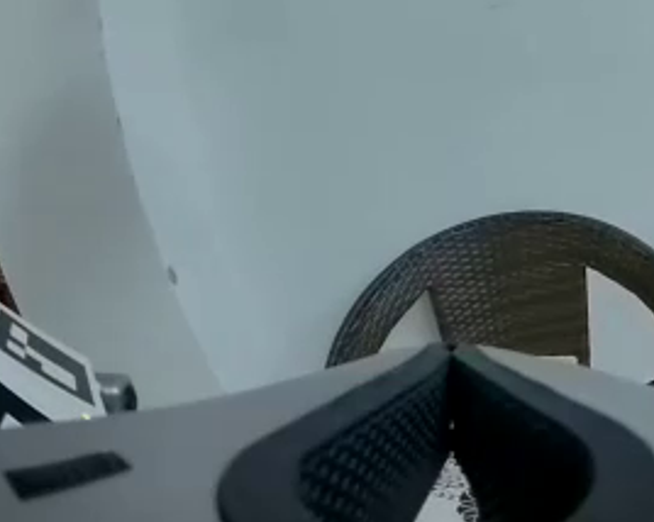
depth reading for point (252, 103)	64.2 cm
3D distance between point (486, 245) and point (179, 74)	64.7 cm
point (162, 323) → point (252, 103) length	39.4 cm
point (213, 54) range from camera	62.1 cm
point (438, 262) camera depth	64.5 cm
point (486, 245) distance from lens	61.4 cm
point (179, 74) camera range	64.5 cm
